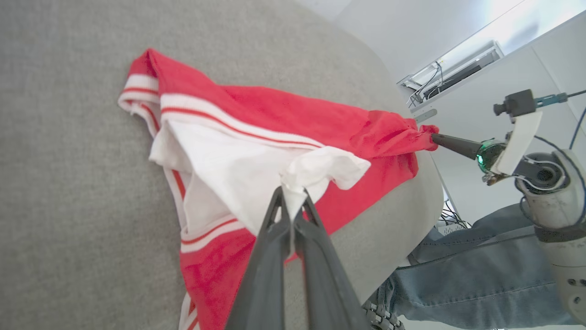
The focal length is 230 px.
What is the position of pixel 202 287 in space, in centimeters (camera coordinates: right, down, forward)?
(-5.5, 8.1, 13.7)

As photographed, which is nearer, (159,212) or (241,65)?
(159,212)

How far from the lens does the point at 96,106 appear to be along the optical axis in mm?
135

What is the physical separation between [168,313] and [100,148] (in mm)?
104

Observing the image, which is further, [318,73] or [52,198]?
[318,73]

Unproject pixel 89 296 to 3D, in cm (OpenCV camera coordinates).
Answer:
(-10.2, 7.2, 10.7)

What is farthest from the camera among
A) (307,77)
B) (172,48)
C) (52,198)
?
(307,77)

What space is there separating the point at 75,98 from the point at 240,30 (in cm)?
16.3

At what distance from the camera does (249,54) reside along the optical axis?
229mm

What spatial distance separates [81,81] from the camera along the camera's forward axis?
0.440ft

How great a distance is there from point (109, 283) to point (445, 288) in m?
0.64

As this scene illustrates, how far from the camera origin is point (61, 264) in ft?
0.34

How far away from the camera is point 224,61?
206 millimetres

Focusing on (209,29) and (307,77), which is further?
(307,77)

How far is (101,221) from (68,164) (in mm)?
36

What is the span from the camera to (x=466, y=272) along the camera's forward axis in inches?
18.99

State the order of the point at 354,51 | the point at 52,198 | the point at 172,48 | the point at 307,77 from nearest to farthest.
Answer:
the point at 52,198 < the point at 172,48 < the point at 307,77 < the point at 354,51

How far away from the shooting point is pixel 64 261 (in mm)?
105

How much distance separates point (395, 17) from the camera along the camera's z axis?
0.78 m

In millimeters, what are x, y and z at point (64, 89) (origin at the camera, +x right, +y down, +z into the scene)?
(-135, -39, 128)

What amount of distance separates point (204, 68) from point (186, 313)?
179 mm

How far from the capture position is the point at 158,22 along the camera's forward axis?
0.593 feet
